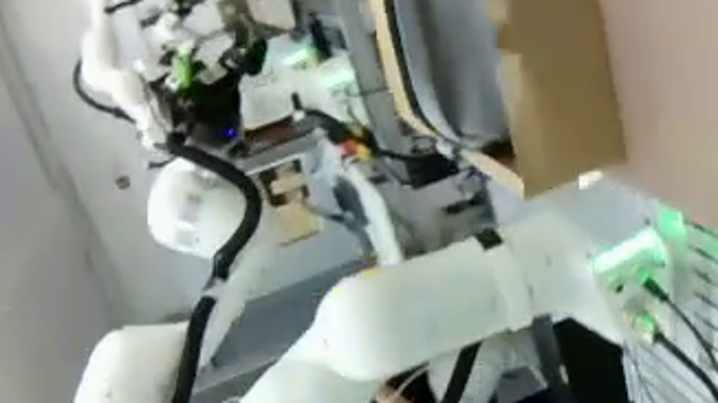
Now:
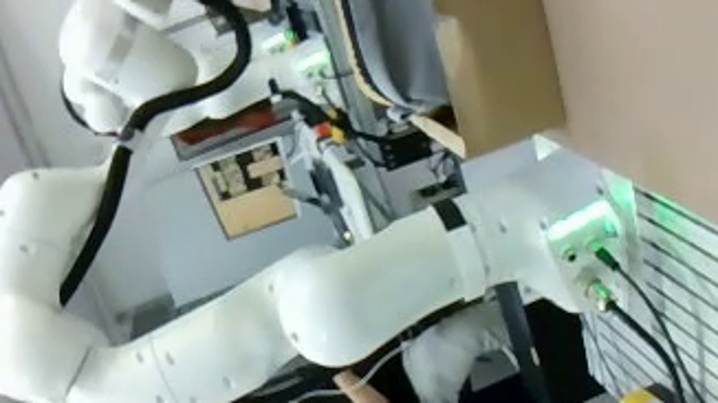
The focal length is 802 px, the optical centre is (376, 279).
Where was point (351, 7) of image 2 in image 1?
[402, 38]
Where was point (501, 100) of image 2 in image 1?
[561, 137]
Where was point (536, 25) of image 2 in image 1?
[598, 61]
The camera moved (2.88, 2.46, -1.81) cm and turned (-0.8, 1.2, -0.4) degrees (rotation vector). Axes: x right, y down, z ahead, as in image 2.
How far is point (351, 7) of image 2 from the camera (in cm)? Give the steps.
Same point in image 1: (402, 38)
Lens distortion: too large to triangulate
Depth ≈ 61.9 cm
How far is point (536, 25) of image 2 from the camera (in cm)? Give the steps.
Same point in image 1: (598, 61)
Lens distortion: too large to triangulate
Depth ≈ 55.0 cm
